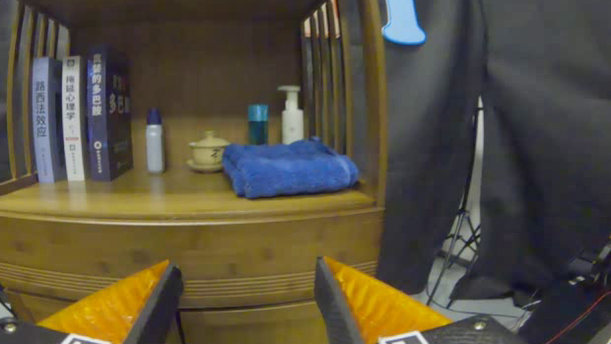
- depth of point x=381, y=140: 15.8 inches.
- camera proximity the small lidded ceramic cup at x=209, y=150 vs the folded blue terry towel at x=289, y=169: The folded blue terry towel.
- range offset the pump bottle at x=292, y=115 behind the drawer at x=185, y=246: 11.8 inches.
- sensor-to-point x=233, y=44 distance: 26.0 inches.
- point x=223, y=276 z-depth: 14.5 inches.
- point x=122, y=58 depth from viewpoint: 21.4 inches.
- further back: point x=93, y=89 or point x=252, y=293: Point x=93, y=89.
- depth of point x=24, y=6: 12.3 inches.
